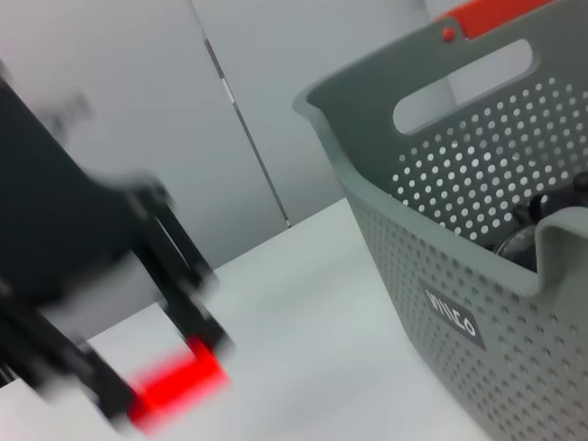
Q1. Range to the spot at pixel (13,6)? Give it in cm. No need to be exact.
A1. The camera is 70 cm from the spot at pixel (13,6).

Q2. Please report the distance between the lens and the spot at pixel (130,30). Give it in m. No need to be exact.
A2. Somewhere near 0.74 m.

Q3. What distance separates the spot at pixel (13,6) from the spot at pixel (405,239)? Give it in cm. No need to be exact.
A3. Around 53 cm.

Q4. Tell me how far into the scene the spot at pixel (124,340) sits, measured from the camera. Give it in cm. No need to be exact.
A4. 67 cm or so.

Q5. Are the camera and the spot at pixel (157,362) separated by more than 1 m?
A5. no

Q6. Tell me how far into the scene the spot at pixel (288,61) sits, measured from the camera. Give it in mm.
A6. Depth: 783 mm.

